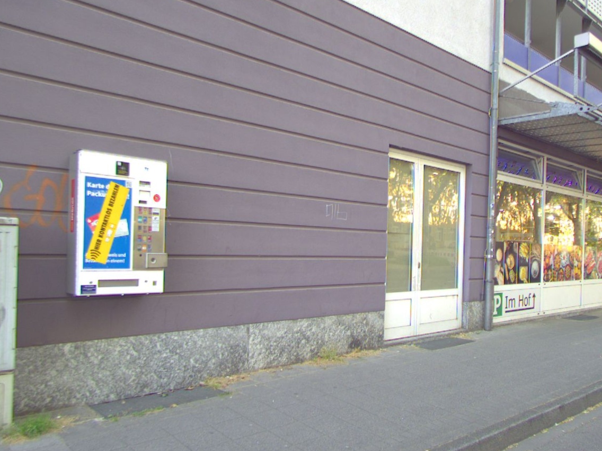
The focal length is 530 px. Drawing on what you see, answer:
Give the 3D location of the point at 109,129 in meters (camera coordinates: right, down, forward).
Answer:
(-1.51, -0.73, 4.29)

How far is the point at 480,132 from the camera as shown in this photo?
7946mm

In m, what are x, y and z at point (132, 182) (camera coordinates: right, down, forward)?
(-1.29, -0.31, 4.15)

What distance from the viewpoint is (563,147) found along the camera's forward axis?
32.2 feet

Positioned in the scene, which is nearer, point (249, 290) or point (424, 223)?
point (249, 290)

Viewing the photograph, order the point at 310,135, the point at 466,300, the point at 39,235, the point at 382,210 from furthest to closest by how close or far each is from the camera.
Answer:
the point at 466,300 > the point at 382,210 > the point at 310,135 > the point at 39,235

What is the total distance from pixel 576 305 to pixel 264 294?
321 inches

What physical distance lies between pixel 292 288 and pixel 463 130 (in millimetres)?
3787

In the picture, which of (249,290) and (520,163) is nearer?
(249,290)

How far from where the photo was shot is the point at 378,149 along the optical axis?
6.41 m

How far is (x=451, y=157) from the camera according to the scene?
756cm

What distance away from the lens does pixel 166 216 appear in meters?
4.59

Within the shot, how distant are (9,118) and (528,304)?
8.38m

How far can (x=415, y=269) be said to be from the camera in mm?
7091

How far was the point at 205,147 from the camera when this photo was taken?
4.85 m

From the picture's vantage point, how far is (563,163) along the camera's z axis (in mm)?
10694

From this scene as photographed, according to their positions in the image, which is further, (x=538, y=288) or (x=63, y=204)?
(x=538, y=288)

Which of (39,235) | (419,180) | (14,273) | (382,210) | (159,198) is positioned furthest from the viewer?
(419,180)

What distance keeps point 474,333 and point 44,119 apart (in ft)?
19.8

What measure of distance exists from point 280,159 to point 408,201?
2.33 m

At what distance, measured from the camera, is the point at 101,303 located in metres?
4.20

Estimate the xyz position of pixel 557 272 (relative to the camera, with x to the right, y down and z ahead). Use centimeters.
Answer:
(498, 89, 996)

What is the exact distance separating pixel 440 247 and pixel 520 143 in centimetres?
287
